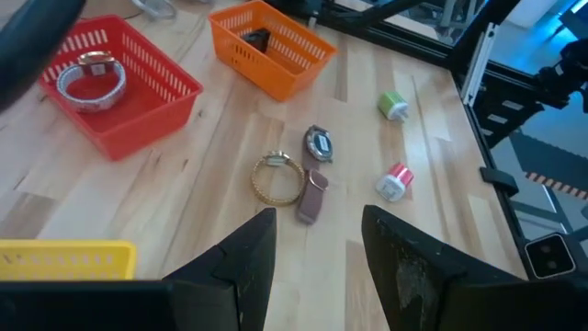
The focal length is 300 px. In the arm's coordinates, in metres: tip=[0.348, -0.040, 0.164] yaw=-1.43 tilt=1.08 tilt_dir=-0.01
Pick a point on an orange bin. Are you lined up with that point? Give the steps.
Orange bin: at (271, 46)
Where the gripper would land, going straight down: (252, 329)
Error right in the image ≈ -0.011 m, ignoring height (the point only appears right of the landing spot because of the viewpoint)
Error up in the image ≈ 0.392 m
Image right, in the arm's axes = (cos(yaw), sin(yaw)) = (cos(-1.43), sin(-1.43)) = (0.140, -0.990)
Image up, in the arm's axes = (-sin(yaw), cos(yaw)) = (0.990, 0.140)
Move = error right × image right + error up × image up = -0.011 × (0.140, -0.990) + 0.392 × (0.990, 0.140) = (0.387, 0.066) m
Goal = tip + move = (0.348, -0.040) + (0.387, 0.066) = (0.735, 0.026) m
Distance to move = √(0.387² + 0.066²) = 0.393 m
Lined up (within 0.02 m)? 0.393 ≥ 0.02, so no
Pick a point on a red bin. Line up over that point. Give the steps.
Red bin: at (120, 87)
Where the gripper would land, going straight down: (252, 329)
Error right in the image ≈ -0.168 m
Error up in the image ≈ 0.218 m
Image right, in the arm's axes = (cos(yaw), sin(yaw)) = (cos(-1.43), sin(-1.43)) = (0.140, -0.990)
Image up, in the arm's axes = (-sin(yaw), cos(yaw)) = (0.990, 0.140)
Move = error right × image right + error up × image up = -0.168 × (0.140, -0.990) + 0.218 × (0.990, 0.140) = (0.192, 0.197) m
Goal = tip + move = (0.348, -0.040) + (0.192, 0.197) = (0.540, 0.157) m
Distance to move = √(0.192² + 0.197²) = 0.275 m
Lined up to begin with (within 0.02 m)? 0.275 ≥ 0.02, so no
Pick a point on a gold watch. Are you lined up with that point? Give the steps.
Gold watch: at (275, 179)
Where the gripper would land, going straight down: (252, 329)
Error right in the image ≈ 0.011 m
Error up in the image ≈ 0.151 m
Image right, in the arm's axes = (cos(yaw), sin(yaw)) = (cos(-1.43), sin(-1.43)) = (0.140, -0.990)
Image up, in the arm's axes = (-sin(yaw), cos(yaw)) = (0.990, 0.140)
Move = error right × image right + error up × image up = 0.011 × (0.140, -0.990) + 0.151 × (0.990, 0.140) = (0.151, 0.010) m
Goal = tip + move = (0.348, -0.040) + (0.151, 0.010) = (0.499, -0.030) m
Distance to move = √(0.151² + 0.010²) = 0.151 m
Lined up (within 0.02 m)? 0.151 ≥ 0.02, so no
